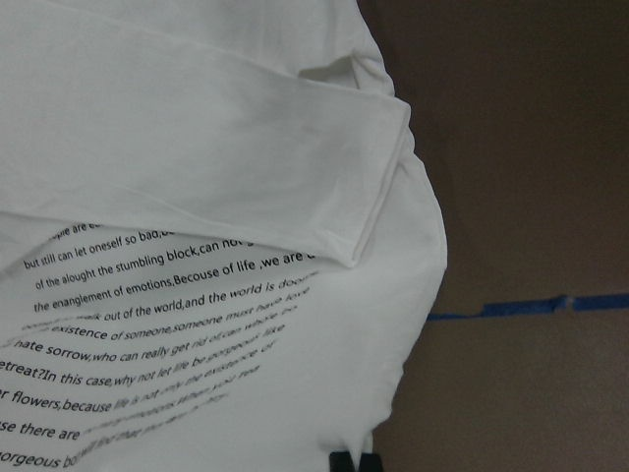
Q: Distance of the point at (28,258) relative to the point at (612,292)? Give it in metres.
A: 0.388 metres
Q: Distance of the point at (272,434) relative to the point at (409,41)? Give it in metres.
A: 0.259 metres
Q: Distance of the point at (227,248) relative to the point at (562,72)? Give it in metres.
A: 0.242 metres
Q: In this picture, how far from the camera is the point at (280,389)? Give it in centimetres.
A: 23.7 centimetres
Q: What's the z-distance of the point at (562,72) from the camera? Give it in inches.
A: 11.4 inches
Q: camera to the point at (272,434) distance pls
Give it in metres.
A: 0.220 metres
